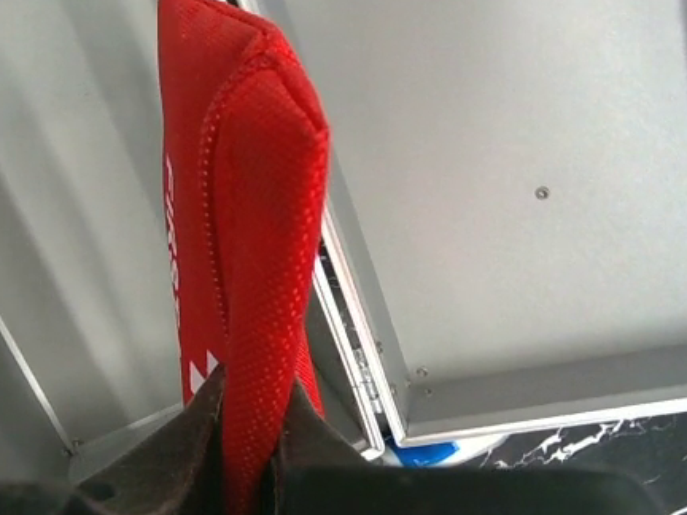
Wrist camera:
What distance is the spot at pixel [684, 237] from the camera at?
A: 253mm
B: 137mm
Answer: A
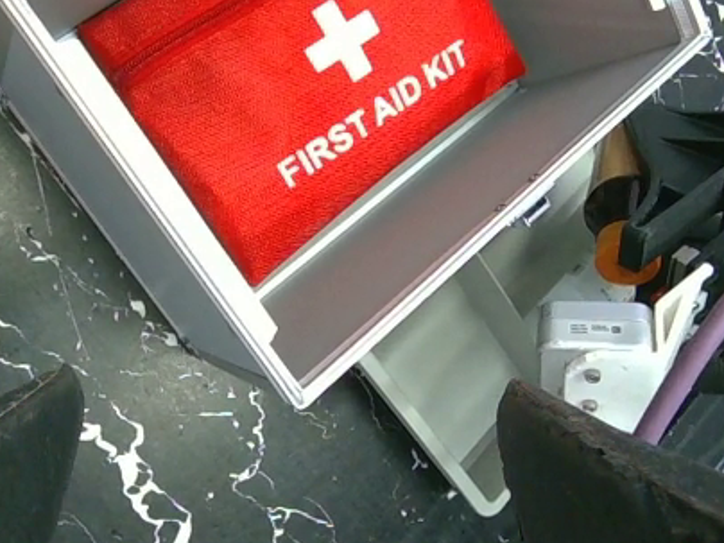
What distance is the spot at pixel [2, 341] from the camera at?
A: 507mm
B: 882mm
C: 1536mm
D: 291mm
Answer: D
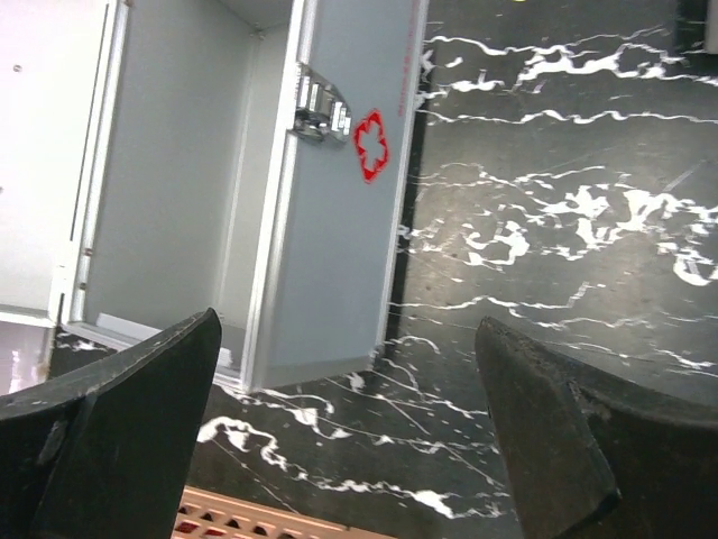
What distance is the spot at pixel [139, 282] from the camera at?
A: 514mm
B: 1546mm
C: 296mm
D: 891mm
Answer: C
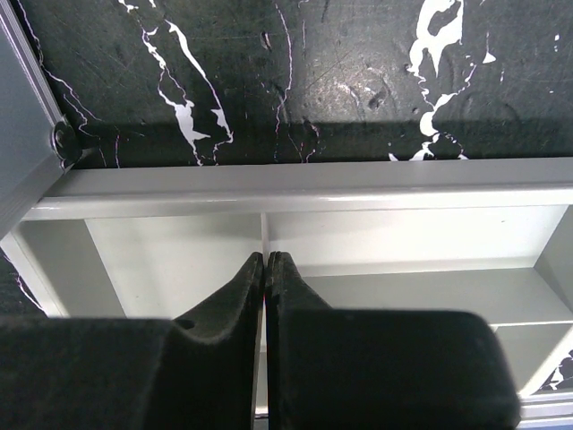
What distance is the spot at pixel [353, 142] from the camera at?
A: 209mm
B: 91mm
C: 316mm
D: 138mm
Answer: D
